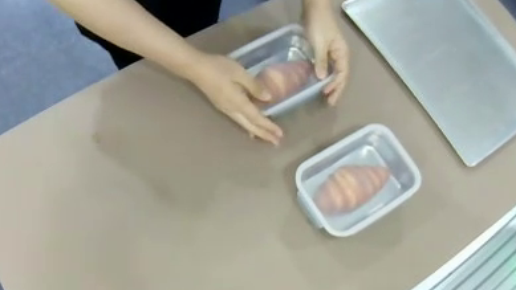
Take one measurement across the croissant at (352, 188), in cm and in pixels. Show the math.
Real span ≈ 7.1 cm
Edges: (337, 170), (365, 203)
Span in the image = √((365 - 337)² + (203 - 170)²) = 43 px
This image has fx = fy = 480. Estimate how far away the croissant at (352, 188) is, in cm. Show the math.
Distance from the camera = focal length × real span / span in the image = 480 × 7.1 / 43 = 79.3 cm
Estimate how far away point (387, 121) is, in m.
0.828
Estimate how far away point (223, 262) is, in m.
0.752
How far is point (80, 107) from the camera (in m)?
0.833
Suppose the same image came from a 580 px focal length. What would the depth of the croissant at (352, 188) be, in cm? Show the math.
Distance from the camera = focal length × real span / span in the image = 580 × 7.1 / 43 = 95.8 cm
